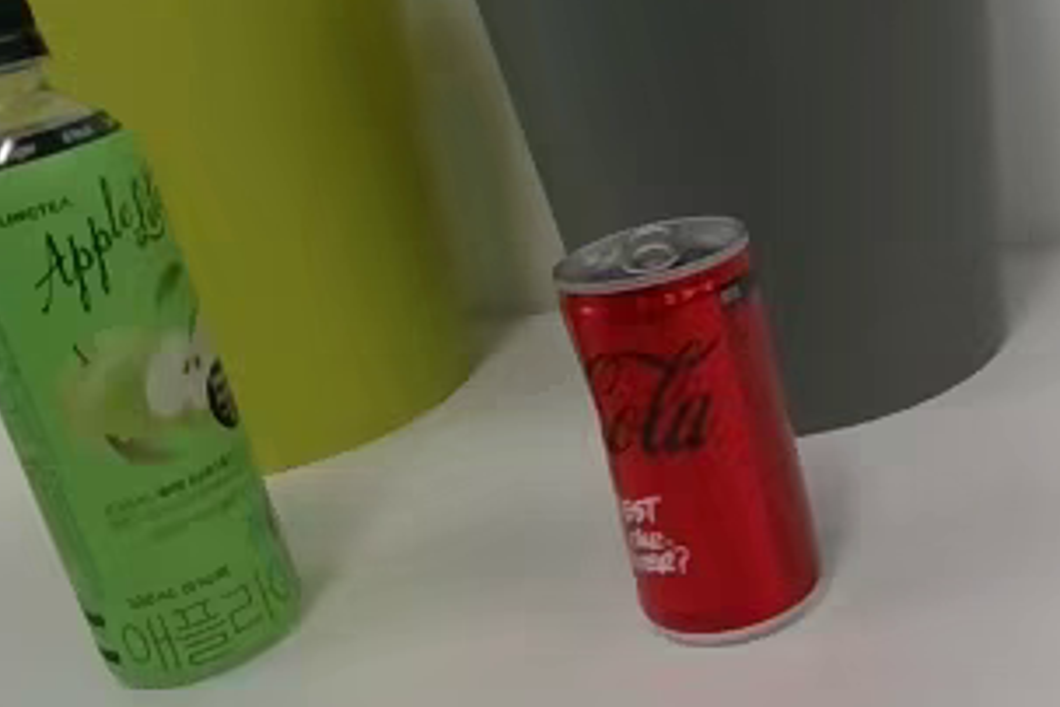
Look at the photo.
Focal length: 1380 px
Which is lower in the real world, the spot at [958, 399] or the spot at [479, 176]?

It's the spot at [958, 399].

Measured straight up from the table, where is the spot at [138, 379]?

Its height is 96 mm.

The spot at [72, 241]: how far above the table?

It's 138 mm up.

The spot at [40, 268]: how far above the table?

It's 134 mm up.

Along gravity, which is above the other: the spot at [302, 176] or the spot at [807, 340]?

The spot at [302, 176] is higher.

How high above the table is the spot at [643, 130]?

Its height is 118 mm.

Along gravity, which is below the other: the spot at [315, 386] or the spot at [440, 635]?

It's the spot at [440, 635].

